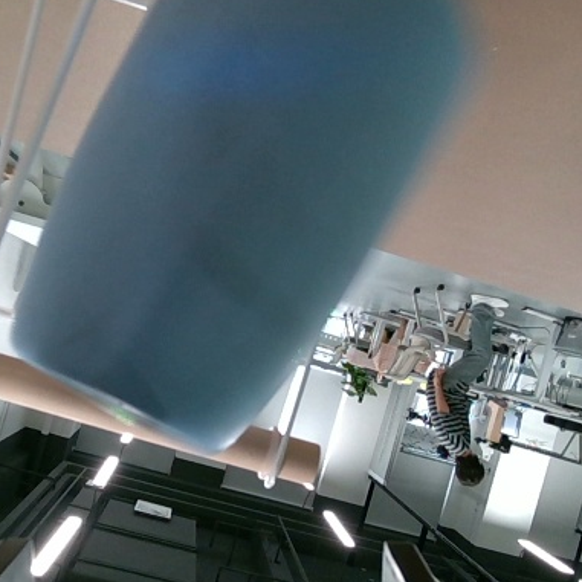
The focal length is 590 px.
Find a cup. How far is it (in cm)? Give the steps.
Pixel: (245, 184)
Edge pixels: (104, 94), (373, 241)
Span in the image = √((373 − 104)² + (241 − 94)²) = 307 px
Physical span ≈ 6.5 cm
Distance from the camera = focal length × physical span ÷ span in the image = 590 × 6.5 ÷ 307 = 12.5 cm
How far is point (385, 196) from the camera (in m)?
0.125
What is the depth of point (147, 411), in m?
0.123
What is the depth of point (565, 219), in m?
0.393
